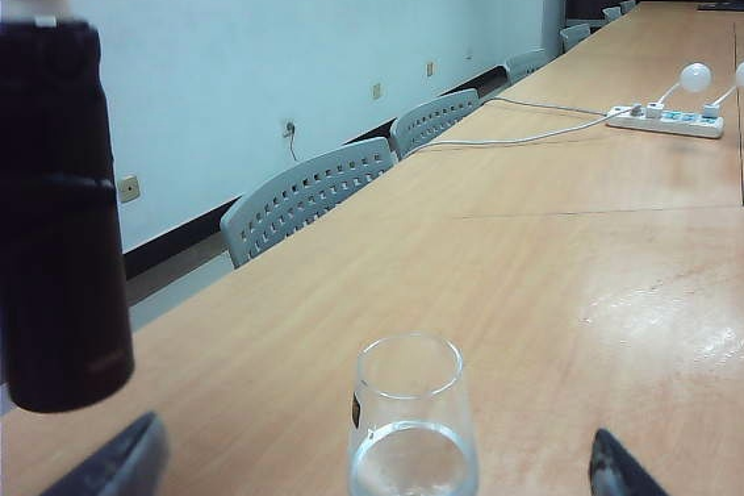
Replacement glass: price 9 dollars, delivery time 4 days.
Q1. How far away from the fingertips is the thermos at 59,213?
A1. 10.2 inches

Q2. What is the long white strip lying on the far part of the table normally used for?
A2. Supplying power to several plugs

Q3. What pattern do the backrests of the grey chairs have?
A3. Rows of small holes

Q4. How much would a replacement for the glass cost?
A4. A replacement glass costs 9 dollars.

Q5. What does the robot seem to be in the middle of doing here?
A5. Pouring or serving a drink

